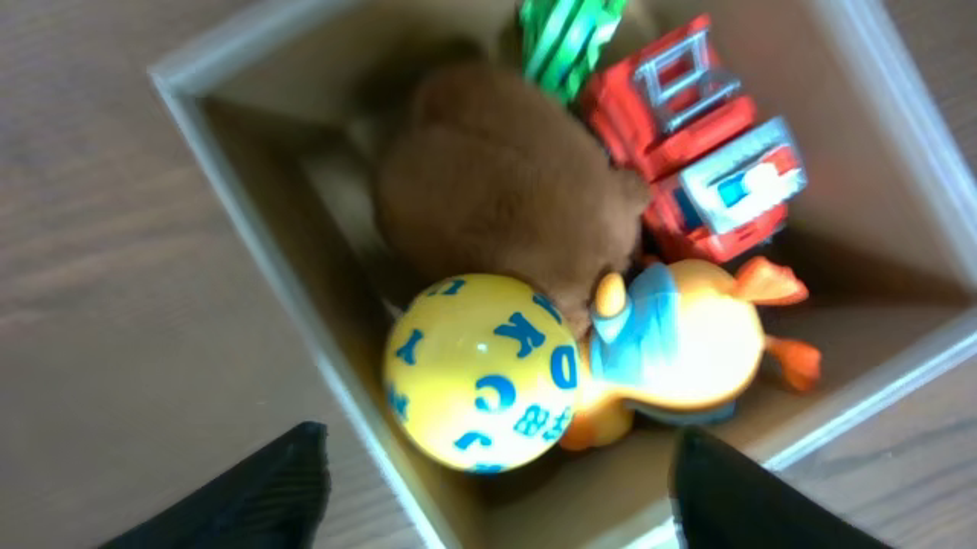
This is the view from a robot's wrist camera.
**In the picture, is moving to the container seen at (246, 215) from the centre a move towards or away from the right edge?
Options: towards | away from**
away from

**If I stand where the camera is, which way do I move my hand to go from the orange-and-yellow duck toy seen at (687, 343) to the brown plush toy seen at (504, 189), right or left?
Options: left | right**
left

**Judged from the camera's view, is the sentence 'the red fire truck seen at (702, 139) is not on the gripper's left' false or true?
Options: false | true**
true

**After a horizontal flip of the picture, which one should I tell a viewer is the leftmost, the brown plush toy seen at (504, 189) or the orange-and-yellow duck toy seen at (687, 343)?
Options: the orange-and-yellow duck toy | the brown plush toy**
the orange-and-yellow duck toy

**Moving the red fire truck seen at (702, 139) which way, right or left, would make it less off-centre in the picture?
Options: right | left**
left

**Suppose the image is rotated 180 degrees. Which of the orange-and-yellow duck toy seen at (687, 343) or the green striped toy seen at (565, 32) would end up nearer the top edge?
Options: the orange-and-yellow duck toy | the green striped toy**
the orange-and-yellow duck toy

